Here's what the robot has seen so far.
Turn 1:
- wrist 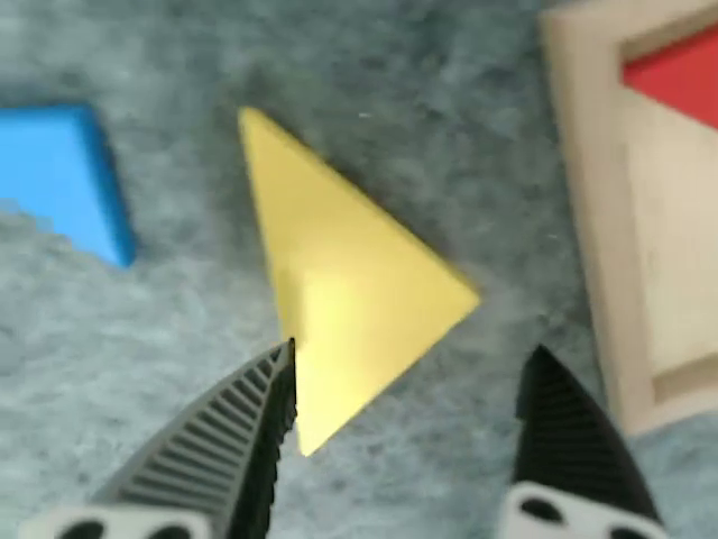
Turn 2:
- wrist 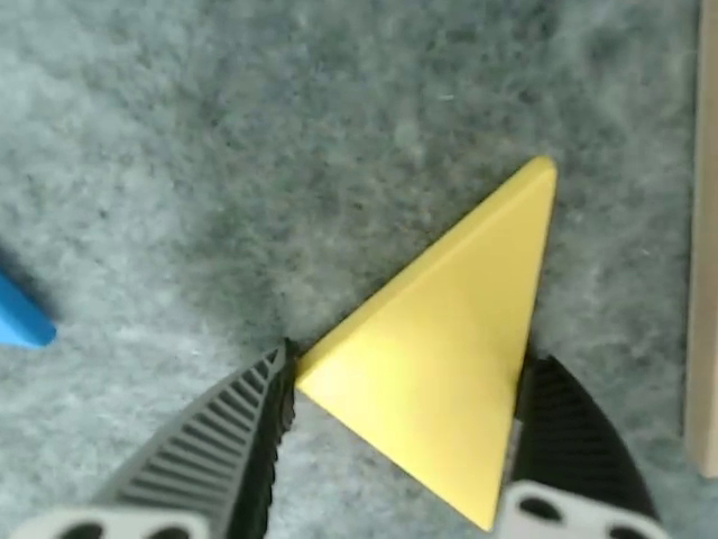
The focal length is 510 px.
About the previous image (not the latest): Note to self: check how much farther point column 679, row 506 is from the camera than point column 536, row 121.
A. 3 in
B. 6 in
A
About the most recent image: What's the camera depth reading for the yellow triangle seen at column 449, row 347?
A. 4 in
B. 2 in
A
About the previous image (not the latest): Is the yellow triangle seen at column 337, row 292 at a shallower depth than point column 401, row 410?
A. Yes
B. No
A
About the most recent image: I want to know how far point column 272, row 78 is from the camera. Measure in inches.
4 in
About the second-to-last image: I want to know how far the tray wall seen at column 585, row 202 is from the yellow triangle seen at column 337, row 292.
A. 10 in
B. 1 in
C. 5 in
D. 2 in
D
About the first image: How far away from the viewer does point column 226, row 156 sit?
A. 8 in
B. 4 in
B
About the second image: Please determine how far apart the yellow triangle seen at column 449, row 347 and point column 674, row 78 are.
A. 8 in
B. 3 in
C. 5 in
B
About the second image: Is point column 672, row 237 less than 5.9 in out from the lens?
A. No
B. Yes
B
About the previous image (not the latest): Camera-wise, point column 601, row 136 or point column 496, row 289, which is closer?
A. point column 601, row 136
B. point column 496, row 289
A
